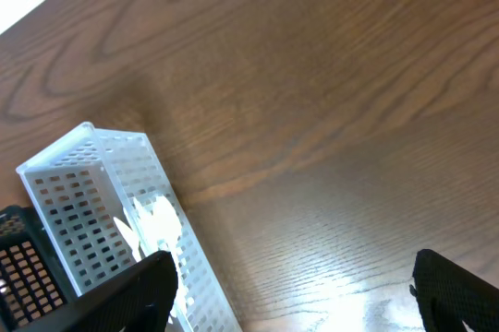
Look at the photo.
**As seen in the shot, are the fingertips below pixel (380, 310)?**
No.

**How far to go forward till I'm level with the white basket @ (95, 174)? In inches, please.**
Approximately 11.7 in.

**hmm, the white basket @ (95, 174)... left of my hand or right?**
Left for the white basket @ (95, 174).

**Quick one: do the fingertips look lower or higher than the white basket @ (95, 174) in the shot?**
The fingertips are lower in the shot.

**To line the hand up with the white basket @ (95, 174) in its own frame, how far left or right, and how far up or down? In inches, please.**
Go 10.7 in to the left and 4.5 in down.

